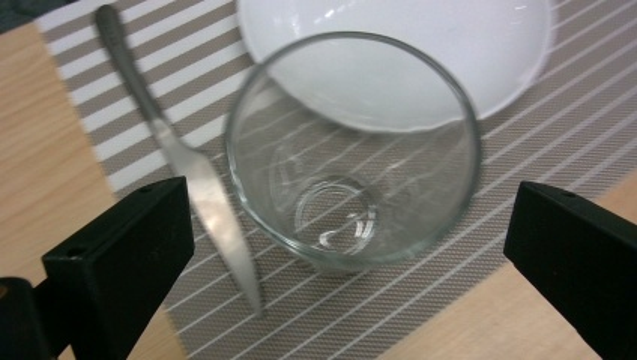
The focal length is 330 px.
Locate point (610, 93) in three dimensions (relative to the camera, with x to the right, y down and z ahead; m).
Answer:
(0.184, -0.055, 0.204)

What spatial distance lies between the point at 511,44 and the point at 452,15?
0.042m

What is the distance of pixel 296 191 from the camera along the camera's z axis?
0.609ft

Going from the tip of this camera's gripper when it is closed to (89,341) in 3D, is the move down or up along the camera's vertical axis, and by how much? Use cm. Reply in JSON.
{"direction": "down", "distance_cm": 2.2}

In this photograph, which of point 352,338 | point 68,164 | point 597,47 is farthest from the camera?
point 597,47

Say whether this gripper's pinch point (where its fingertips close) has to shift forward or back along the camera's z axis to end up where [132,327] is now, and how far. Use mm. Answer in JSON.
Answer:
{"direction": "back", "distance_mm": 47}

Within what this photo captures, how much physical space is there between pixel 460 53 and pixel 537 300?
151 millimetres

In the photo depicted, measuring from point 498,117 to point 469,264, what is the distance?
0.304ft

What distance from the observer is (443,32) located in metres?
0.212

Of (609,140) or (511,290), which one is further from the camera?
(609,140)

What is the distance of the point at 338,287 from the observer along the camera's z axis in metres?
0.171

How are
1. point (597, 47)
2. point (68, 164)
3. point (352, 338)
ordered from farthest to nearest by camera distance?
point (597, 47) → point (68, 164) → point (352, 338)

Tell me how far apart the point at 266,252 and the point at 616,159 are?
211 millimetres

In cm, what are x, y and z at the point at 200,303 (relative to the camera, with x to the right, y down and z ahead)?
(-6.2, 6.5, 17.0)

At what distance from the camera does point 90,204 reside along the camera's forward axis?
187 millimetres

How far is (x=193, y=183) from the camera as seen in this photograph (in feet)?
0.611

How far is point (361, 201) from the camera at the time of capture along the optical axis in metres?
0.185

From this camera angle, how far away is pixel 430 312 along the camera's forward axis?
167 mm

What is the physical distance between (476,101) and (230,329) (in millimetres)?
185

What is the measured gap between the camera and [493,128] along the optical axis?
0.648 ft

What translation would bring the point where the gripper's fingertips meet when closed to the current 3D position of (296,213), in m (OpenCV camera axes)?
(-0.022, 0.011, 0.070)

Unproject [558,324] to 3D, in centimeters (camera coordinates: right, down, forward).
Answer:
(12.2, 7.4, 16.5)

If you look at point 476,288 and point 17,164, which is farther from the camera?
point 17,164

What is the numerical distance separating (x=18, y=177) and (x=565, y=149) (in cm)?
32.7

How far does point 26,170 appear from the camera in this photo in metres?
0.194

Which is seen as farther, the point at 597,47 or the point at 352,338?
the point at 597,47

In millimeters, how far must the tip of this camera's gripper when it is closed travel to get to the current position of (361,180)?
77
